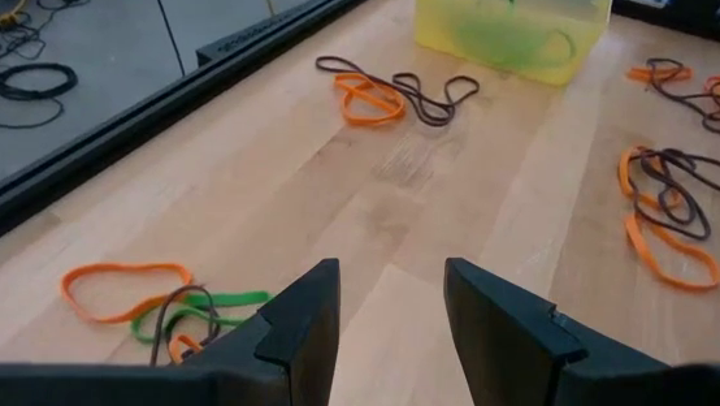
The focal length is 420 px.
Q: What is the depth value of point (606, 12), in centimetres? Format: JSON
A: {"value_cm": 40.7}
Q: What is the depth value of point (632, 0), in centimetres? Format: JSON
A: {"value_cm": 55.6}
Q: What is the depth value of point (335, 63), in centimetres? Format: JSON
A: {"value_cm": 42.1}
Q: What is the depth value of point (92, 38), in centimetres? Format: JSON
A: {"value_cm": 206.5}
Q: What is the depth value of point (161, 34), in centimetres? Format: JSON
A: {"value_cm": 213.9}
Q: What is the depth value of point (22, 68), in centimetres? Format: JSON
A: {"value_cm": 183.9}
